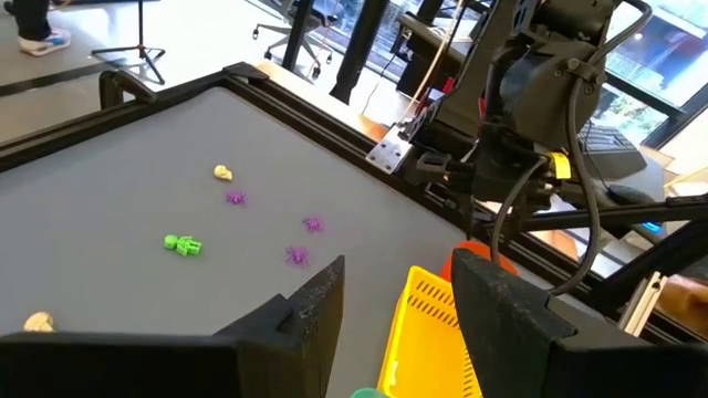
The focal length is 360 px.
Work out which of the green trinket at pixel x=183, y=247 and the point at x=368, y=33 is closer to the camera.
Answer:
The green trinket at pixel x=183, y=247
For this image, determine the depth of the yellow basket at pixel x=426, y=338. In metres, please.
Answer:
Roughly 0.406 m
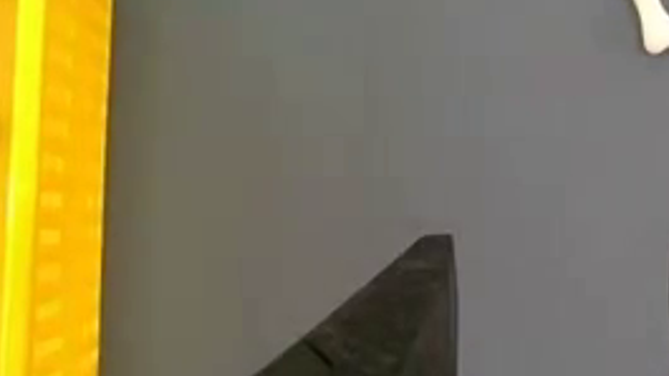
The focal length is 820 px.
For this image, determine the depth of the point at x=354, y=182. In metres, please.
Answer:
Roughly 0.200 m
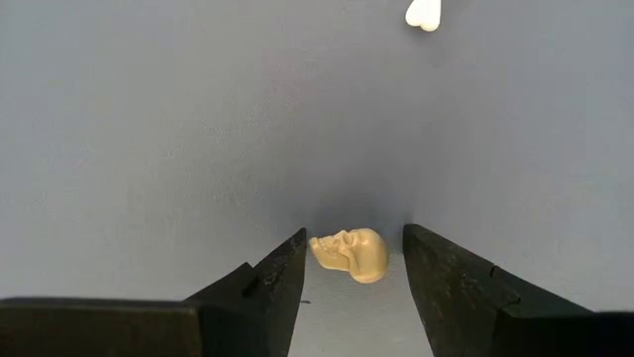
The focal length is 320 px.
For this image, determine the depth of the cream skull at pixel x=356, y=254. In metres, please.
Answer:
Roughly 0.101 m
